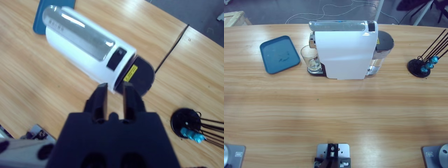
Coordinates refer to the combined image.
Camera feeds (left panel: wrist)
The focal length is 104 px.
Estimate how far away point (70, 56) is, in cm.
23.7
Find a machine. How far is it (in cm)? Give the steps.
Position in the image: (88, 45)
Edge pixels: (42, 17), (150, 87)
Span in the image = sqrt((150 - 42)**2 + (87 - 17)**2) = 129 px
Actual span ~ 28.2 cm
Distance = focal length * actual span / span in the image = 104 * 28.2 / 129 = 22.7 cm
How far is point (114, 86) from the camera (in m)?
0.246
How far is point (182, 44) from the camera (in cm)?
42.7
